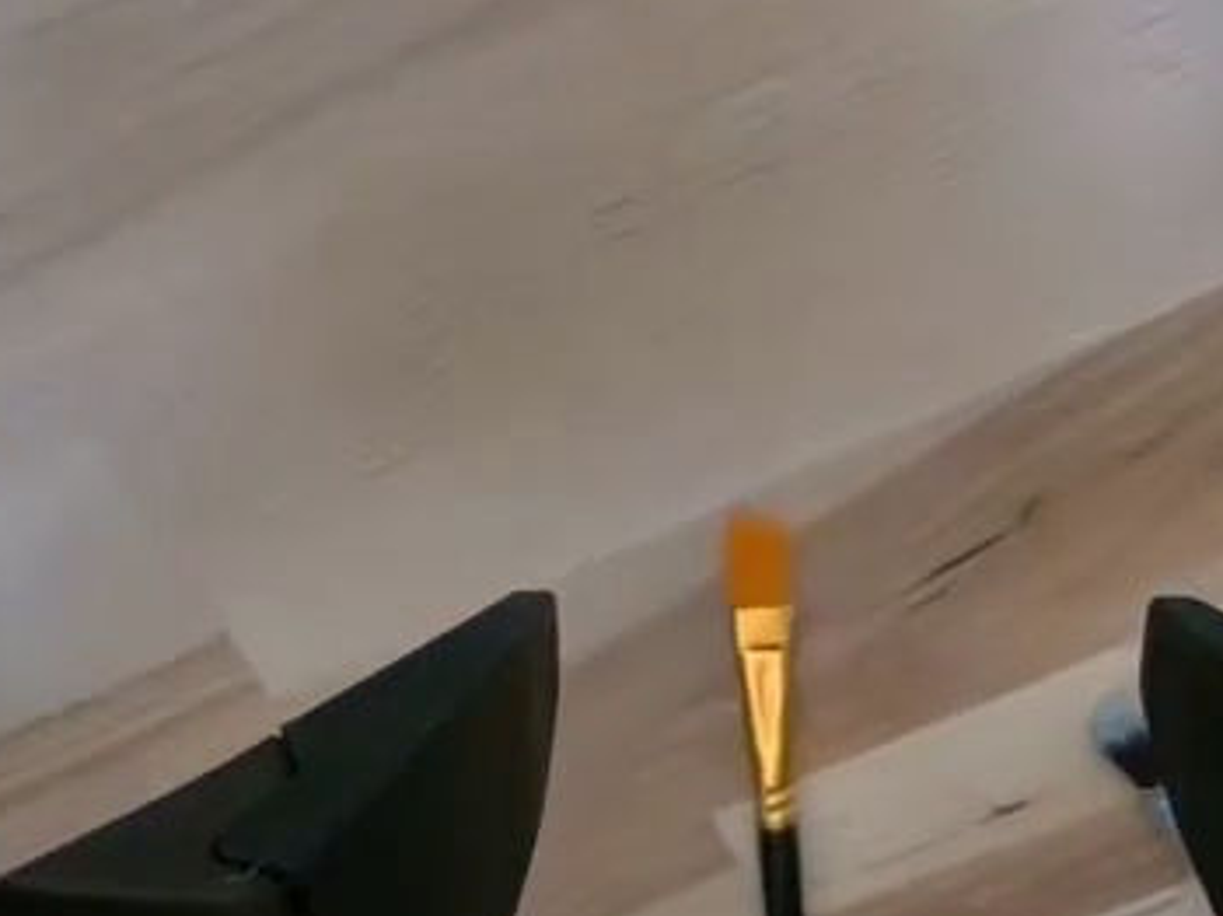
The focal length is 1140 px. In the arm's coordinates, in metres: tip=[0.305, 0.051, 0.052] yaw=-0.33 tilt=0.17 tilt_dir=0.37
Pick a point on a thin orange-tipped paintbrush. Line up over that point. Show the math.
Thin orange-tipped paintbrush: at (760, 550)
Going straight down, the gripper lands at: (773, 523)
Error right in the image ≈ -0.002 m
Error up in the image ≈ -0.004 m
Image right, in the arm's axes = (cos(yaw), sin(yaw)) = (cos(-0.33), sin(-0.33)) = (0.946, -0.324)
Image up, in the arm's axes = (-sin(yaw), cos(yaw)) = (0.324, 0.946)
Move = error right × image right + error up × image up = -0.002 × (0.946, -0.324) + (-0.004) × (0.324, 0.946) = (-0.003, -0.003) m
New position = tip + move = (0.305, 0.051) + (-0.003, -0.003) = (0.302, 0.048) m
Length of the move = √((-0.003)² + (-0.003)²) = 0.004 m
Lined up to begin with (within 0.02 m)? 0.004 < 0.02, so yes
